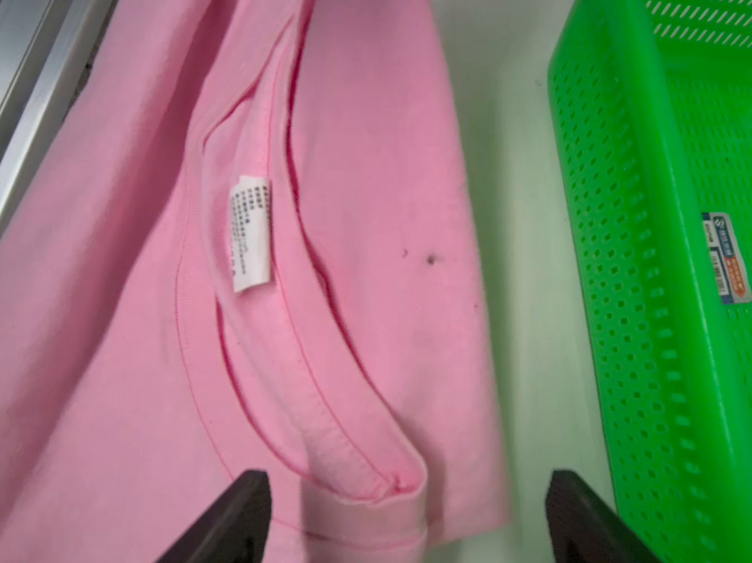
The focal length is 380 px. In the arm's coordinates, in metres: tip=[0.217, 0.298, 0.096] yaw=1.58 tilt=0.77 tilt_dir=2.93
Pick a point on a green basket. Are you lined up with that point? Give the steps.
Green basket: pixel (748, 63)
Going straight down, the gripper lands at: (392, 478)
Error right in the picture ≈ 0.263 m
Error up in the picture ≈ 0.233 m
Picture right, in the arm's axes = (cos(yaw), sin(yaw)) = (cos(1.58), sin(1.58)) = (-0.009, 1.000)
Picture up, in the arm's axes = (-sin(yaw), cos(yaw)) = (-1.000, -0.009)
Move = error right × picture right + error up × picture up = 0.263 × (-0.009, 1.000) + 0.233 × (-1.000, -0.009) = (-0.235, 0.261) m
New position = tip + move = (0.217, 0.298) + (-0.235, 0.261) = (-0.018, 0.559) m
Length of the move = √((-0.235)² + 0.261²) = 0.351 m
Lined up (within 0.02 m)? 0.351 ≥ 0.02, so no
